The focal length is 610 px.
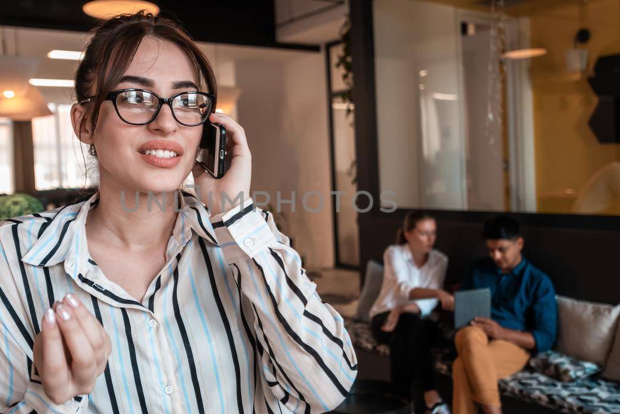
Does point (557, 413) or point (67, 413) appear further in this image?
point (557, 413)

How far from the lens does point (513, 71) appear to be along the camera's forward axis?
4238 mm

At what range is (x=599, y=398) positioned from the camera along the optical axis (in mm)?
2842

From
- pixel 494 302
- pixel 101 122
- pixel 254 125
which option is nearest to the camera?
pixel 101 122

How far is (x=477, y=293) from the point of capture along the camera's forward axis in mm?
3161

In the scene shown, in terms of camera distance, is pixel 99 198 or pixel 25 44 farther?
pixel 25 44

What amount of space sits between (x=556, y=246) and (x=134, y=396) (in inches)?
121

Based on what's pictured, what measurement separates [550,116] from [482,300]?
1504mm

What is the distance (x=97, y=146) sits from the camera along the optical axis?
1071 mm

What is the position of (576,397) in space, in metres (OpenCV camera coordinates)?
(1.18, 0.85, 2.86)

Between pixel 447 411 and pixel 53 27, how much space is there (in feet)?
17.5

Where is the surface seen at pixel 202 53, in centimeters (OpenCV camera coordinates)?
(-21, -30, 116)

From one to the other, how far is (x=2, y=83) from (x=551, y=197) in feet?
14.5

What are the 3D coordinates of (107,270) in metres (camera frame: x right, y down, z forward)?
(-0.37, 0.12, 1.08)

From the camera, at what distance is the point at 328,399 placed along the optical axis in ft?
3.49

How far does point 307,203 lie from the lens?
9.38 m

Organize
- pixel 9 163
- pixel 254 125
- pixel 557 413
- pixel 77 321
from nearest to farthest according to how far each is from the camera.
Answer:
1. pixel 77 321
2. pixel 557 413
3. pixel 254 125
4. pixel 9 163

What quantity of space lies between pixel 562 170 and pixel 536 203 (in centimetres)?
24

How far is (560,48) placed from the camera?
13.1ft

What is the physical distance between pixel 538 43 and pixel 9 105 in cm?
441

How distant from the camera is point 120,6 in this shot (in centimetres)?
361

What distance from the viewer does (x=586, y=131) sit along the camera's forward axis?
383 cm
